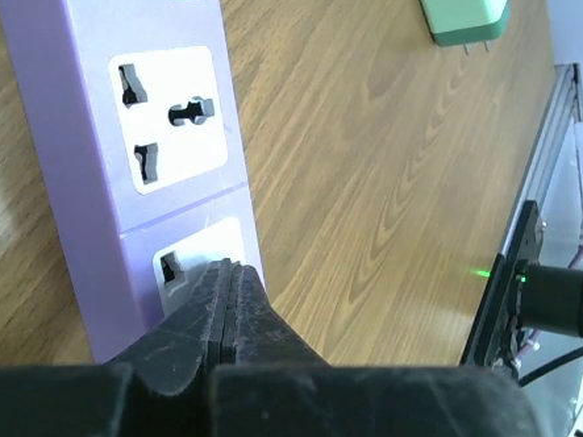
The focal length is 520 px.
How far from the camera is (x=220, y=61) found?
0.142 meters

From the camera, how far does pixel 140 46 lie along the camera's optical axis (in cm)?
12.0

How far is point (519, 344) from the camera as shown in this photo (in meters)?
0.542

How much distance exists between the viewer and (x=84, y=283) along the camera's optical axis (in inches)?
5.44

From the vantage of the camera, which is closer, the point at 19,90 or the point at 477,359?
the point at 19,90

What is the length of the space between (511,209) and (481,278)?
97mm

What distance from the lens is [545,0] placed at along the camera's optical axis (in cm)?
55.5

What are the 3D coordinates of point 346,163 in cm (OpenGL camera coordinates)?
(2.7, 2.8, -26.2)

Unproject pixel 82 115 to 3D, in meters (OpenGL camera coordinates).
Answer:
(-0.048, 0.024, -0.113)

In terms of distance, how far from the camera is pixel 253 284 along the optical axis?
0.121 metres

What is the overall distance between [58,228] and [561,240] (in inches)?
28.16

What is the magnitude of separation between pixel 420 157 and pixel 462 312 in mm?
156

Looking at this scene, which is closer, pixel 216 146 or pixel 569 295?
pixel 216 146

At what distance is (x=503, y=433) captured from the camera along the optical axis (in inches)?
1.28

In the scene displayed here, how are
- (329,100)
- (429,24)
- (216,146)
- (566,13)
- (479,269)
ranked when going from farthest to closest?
(566,13) > (479,269) > (429,24) > (329,100) > (216,146)

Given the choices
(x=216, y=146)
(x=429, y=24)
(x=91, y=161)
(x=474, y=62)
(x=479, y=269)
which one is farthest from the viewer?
(x=479, y=269)

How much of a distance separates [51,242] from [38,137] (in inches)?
1.17

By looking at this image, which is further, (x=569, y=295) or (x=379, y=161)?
(x=569, y=295)

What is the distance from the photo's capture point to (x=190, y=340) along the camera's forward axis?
0.287ft

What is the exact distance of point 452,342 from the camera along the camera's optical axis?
0.409 m

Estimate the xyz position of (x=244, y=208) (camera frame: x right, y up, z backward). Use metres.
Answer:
(-0.014, 0.003, -0.154)

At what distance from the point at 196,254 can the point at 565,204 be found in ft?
2.257

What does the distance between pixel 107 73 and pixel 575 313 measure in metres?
0.467
